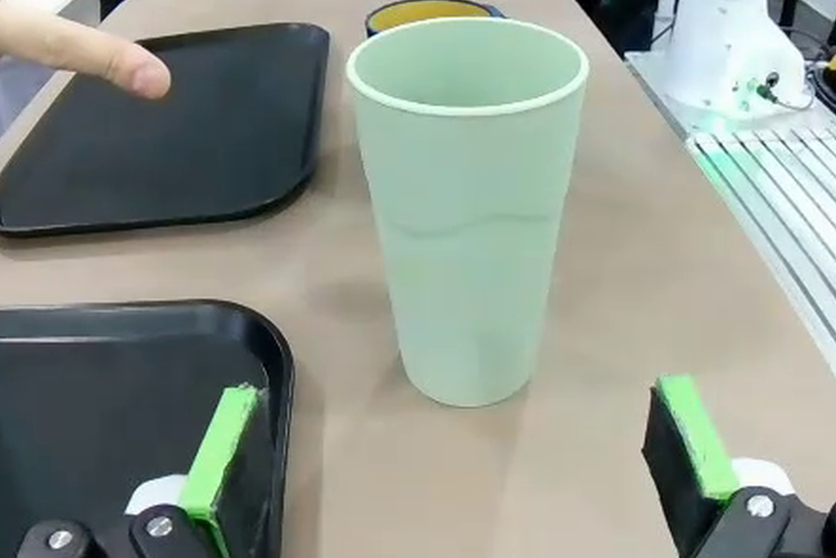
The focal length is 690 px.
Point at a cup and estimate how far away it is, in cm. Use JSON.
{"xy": [441, 174], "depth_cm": 22.8}
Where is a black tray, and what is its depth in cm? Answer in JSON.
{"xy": [222, 150], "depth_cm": 50.0}
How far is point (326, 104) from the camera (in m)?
0.56
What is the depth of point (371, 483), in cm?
27.6
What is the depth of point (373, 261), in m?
0.40
